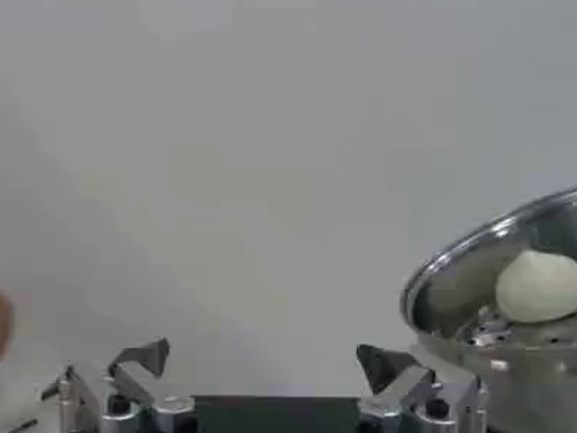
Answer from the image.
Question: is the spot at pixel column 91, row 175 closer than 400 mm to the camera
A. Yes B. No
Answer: B. No

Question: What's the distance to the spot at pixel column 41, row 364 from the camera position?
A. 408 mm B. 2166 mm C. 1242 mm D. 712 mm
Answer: D. 712 mm

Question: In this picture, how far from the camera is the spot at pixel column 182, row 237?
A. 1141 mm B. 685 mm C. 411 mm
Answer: B. 685 mm

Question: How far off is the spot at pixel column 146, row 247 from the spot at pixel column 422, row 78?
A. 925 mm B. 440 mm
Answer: B. 440 mm

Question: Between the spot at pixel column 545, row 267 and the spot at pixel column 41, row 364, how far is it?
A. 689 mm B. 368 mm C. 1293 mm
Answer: A. 689 mm

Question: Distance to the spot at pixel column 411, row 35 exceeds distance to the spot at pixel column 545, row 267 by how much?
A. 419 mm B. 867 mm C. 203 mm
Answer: C. 203 mm

